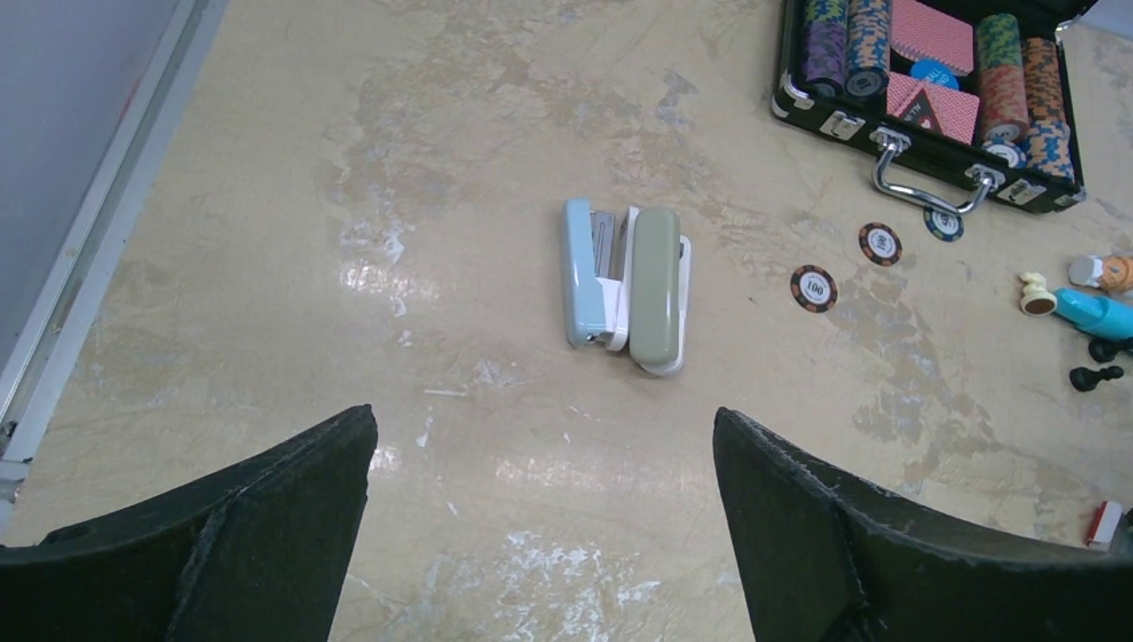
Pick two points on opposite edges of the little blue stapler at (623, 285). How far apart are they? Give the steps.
Actual size ≈ 9.8 cm
Endpoints: (618, 350), (629, 209)
Size in pixels = √((629 - 618)² + (350 - 209)²) = 141 px
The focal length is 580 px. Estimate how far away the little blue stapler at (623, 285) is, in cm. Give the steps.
Distance from the camera = focal length × actual size / size in pixels = 580 × 9.8 / 141 = 40.3 cm
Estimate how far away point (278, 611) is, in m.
0.10
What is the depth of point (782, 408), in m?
0.41
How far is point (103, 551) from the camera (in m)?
0.06
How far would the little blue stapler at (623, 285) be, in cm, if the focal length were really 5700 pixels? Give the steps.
Distance from the camera = focal length × actual size / size in pixels = 5700 × 9.8 / 141 = 396.2 cm
